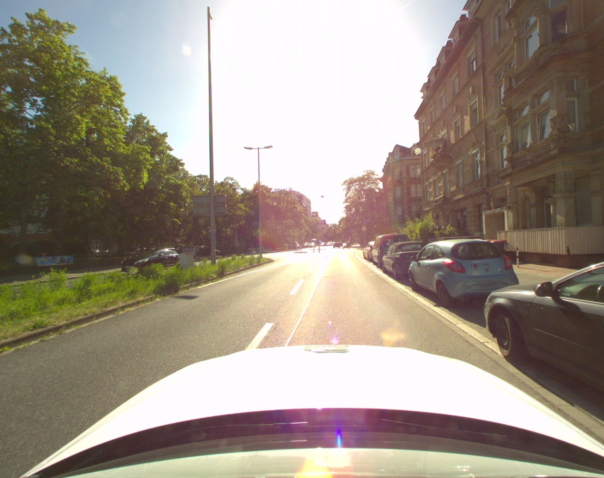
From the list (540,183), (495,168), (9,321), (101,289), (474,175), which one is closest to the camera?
(9,321)

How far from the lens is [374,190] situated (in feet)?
222

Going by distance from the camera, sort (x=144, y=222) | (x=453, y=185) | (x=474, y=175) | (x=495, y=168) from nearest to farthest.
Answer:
(x=495, y=168) < (x=474, y=175) < (x=453, y=185) < (x=144, y=222)

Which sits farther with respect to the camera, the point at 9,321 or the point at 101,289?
the point at 101,289

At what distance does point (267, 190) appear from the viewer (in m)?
64.2

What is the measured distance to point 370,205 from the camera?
2457 inches

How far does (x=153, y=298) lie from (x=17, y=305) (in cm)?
248

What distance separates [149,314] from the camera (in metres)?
6.25

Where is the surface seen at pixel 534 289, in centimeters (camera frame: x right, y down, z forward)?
(239, 51, 266)

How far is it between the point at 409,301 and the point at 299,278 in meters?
5.78

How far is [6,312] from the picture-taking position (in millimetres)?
5737

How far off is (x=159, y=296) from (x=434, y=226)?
2222cm

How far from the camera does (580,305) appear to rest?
241 centimetres

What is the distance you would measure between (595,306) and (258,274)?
12.3 metres

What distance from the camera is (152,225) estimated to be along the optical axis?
1219 inches

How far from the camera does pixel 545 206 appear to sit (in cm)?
1283

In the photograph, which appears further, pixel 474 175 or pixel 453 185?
pixel 453 185

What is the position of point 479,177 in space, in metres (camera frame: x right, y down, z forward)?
(12.56, -4.27, 18.57)

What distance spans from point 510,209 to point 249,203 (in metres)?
57.0

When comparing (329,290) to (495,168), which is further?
(495,168)

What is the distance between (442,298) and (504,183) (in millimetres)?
13249

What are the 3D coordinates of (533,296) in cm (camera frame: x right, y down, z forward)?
(258, 63, 288)

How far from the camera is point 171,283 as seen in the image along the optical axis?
891 cm
